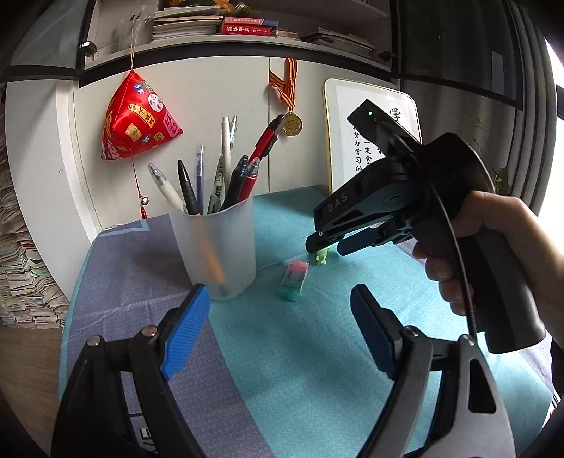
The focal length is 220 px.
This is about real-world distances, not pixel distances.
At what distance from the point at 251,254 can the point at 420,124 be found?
33.56 inches

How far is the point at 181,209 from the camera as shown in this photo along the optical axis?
0.174 meters

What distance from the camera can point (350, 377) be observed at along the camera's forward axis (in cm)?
13.2

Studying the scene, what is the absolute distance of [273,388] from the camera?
0.126 meters

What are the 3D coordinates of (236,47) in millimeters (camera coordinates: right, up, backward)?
(-119, 466, -394)

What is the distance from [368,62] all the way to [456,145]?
0.740m

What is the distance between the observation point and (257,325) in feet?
0.573

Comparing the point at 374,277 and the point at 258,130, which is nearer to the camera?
the point at 374,277

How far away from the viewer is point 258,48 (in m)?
0.416

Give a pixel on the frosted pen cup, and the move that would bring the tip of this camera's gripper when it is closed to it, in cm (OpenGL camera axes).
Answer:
[219,247], offset (-5.0, 2.1, -3.4)

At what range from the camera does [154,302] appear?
0.181 meters

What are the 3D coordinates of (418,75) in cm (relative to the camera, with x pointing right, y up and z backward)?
(48.1, 54.7, -50.3)

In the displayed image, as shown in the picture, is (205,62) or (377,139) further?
(205,62)

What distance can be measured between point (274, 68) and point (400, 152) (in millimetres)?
516

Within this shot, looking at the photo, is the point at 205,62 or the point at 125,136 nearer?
the point at 125,136

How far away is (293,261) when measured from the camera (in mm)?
232

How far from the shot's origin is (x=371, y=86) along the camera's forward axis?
29.6 cm

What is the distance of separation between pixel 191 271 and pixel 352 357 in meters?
0.160
